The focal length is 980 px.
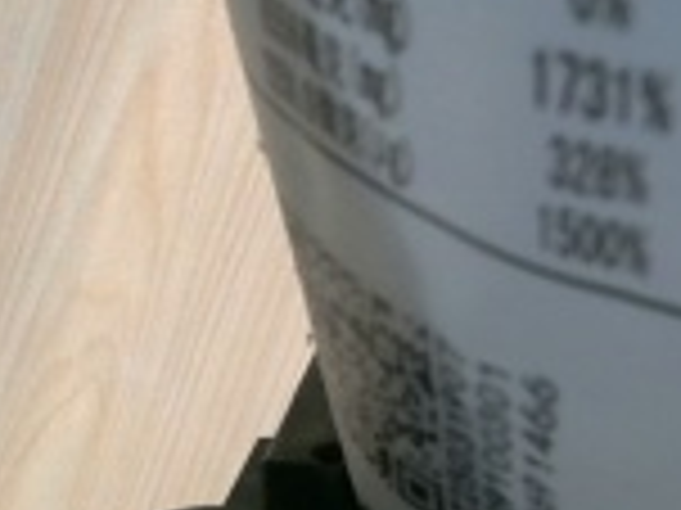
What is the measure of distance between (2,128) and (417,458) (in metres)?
0.168

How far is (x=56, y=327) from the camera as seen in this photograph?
0.254 m

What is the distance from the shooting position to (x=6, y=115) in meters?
0.213

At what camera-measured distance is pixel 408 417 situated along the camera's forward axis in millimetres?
65

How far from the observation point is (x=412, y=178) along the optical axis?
0.053 m

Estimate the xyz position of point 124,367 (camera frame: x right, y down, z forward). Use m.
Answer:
(-0.059, 0.032, 0.284)

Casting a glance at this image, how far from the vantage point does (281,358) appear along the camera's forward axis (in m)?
0.360

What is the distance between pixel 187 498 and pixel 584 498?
0.308 m

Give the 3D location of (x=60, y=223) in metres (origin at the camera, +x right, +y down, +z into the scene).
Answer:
(-0.062, -0.007, 0.238)

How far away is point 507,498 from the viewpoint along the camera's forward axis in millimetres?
62

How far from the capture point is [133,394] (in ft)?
0.959

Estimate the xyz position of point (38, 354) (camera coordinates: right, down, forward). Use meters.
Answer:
(-0.072, 0.025, 0.253)

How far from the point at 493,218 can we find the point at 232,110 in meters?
0.226

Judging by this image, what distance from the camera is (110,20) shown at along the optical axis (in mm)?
224

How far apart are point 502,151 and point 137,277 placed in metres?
0.230

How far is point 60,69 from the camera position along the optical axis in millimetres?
219
